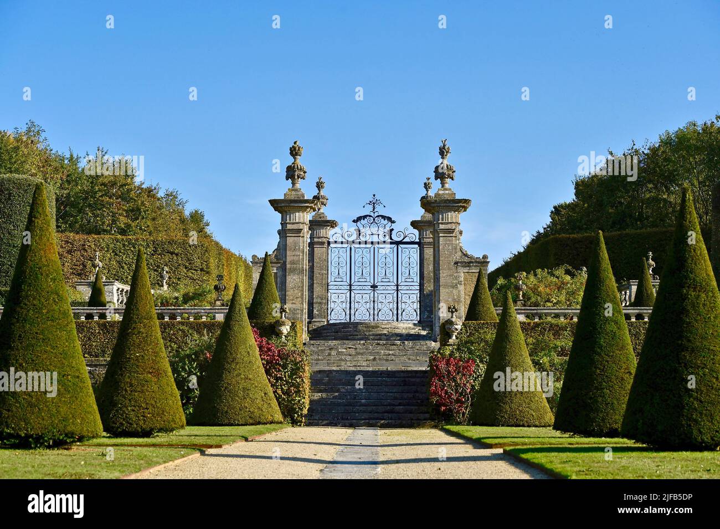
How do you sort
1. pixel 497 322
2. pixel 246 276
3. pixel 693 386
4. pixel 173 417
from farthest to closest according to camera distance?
pixel 246 276 → pixel 497 322 → pixel 173 417 → pixel 693 386

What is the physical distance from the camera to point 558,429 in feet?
46.3

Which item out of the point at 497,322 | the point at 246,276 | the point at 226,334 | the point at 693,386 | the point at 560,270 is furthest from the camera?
the point at 246,276

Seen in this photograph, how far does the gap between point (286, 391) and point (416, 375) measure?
158 inches

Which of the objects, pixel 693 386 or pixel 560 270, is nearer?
pixel 693 386

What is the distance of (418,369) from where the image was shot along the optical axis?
23094 mm

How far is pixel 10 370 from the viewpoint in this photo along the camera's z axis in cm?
1145

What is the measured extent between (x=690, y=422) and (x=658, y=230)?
26302 millimetres

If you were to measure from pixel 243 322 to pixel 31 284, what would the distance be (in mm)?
6167

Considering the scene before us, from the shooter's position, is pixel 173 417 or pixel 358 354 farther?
pixel 358 354

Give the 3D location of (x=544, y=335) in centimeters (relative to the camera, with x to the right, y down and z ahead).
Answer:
(494, 191, 2289)

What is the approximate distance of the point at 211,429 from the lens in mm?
15891

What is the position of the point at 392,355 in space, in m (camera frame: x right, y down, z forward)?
(0.96, 2.64, 24.88)

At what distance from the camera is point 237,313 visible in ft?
58.4

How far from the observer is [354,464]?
11062mm

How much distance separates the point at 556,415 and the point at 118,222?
37644 mm

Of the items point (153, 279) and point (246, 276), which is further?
point (246, 276)

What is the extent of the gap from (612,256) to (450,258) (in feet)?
42.2

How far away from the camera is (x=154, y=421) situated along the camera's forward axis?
1339 cm

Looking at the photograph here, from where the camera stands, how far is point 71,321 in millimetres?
12211

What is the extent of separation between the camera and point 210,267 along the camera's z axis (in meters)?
38.8

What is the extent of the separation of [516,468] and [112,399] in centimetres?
662

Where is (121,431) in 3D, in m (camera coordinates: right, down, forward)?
(-3.73, 2.61, 13.37)
